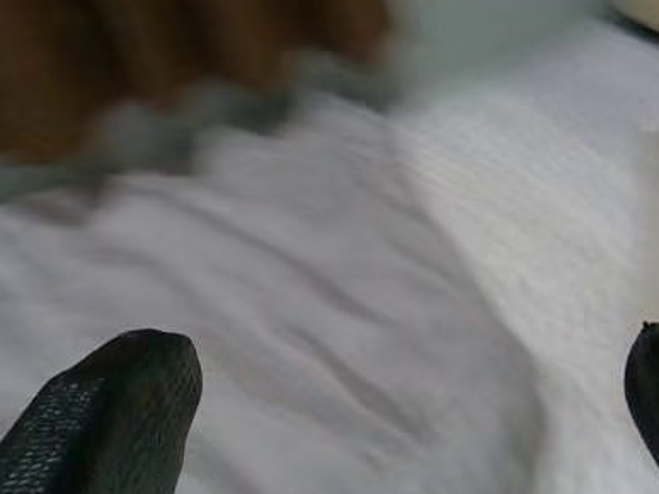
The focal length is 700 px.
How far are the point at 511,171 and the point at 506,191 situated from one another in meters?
0.045

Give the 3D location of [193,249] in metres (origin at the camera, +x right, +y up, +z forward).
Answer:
(-0.151, -0.004, 0.780)

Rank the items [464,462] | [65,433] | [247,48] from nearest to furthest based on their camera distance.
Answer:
[65,433] < [464,462] < [247,48]

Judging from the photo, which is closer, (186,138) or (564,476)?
(564,476)

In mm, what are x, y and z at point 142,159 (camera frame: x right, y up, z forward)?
(-258, 120, 981)

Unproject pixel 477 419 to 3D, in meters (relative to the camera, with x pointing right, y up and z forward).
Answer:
(0.091, -0.106, 0.411)

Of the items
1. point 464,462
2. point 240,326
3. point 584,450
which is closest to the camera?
point 464,462

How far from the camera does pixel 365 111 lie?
933 mm

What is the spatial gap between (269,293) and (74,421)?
58.8cm

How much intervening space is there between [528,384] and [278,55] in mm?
575

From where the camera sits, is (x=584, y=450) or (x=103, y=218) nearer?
(x=584, y=450)

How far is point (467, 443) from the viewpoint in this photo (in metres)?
0.399

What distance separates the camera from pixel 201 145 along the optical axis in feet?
3.216

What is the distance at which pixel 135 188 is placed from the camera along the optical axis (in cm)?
93.8

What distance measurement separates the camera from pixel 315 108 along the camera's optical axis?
0.968 meters

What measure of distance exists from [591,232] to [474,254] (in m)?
0.114

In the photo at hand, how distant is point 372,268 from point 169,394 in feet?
1.843

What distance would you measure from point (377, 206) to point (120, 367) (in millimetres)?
668

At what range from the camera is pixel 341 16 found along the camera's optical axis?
87.4 centimetres

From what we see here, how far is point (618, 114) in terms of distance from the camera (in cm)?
81.8

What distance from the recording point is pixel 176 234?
2.677 feet

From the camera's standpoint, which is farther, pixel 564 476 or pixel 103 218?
pixel 103 218

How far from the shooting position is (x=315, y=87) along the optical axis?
0.975 metres
